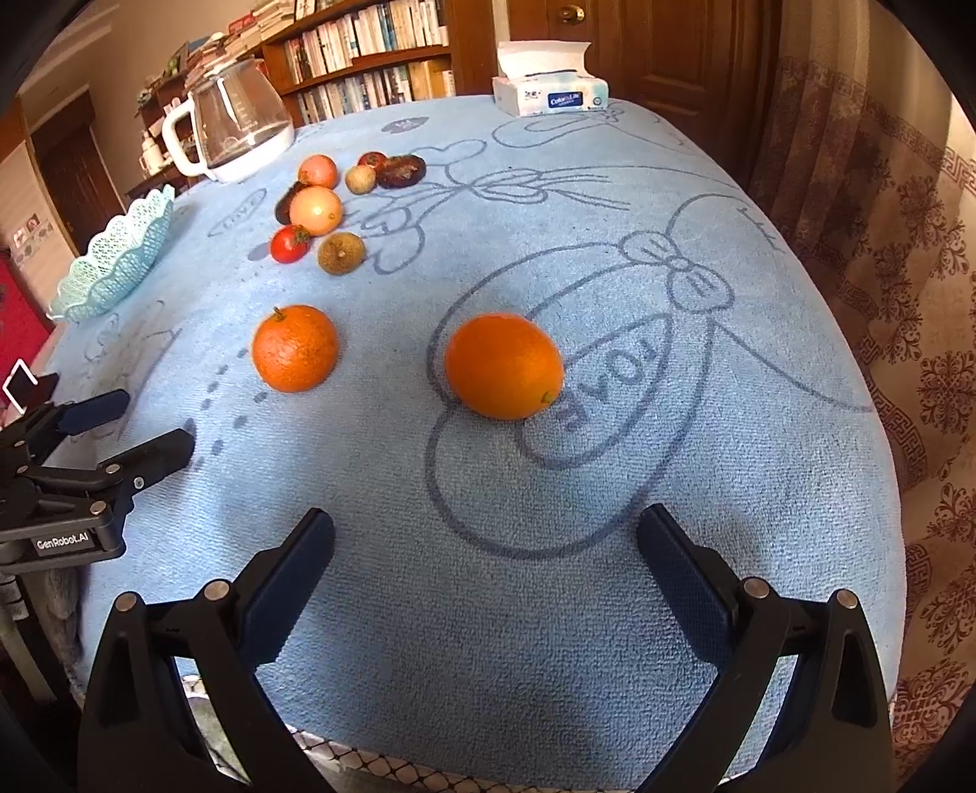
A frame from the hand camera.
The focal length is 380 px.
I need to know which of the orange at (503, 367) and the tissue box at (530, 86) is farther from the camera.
The tissue box.
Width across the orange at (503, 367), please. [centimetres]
4 centimetres.
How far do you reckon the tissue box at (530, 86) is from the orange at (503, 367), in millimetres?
417 millimetres.
